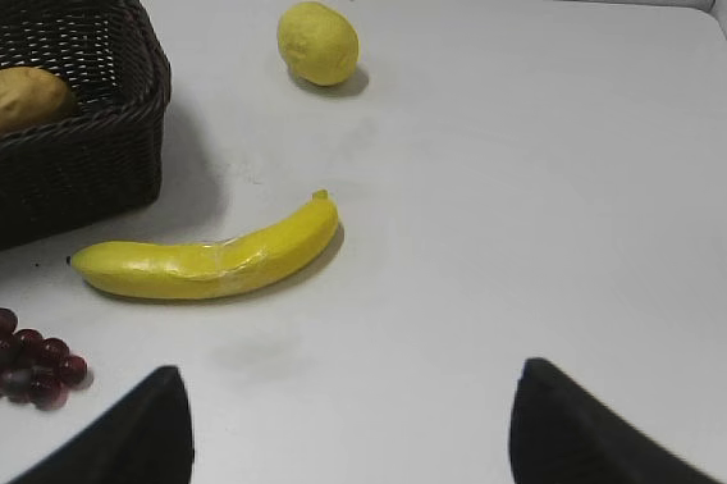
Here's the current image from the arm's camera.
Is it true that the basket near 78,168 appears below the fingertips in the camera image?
no
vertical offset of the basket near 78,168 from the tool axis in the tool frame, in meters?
down: 0.033m
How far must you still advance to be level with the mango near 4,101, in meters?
about 0.376m
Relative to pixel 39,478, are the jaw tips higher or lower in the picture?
higher
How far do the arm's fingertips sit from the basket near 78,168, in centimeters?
about 37.7cm
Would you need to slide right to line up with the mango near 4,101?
no
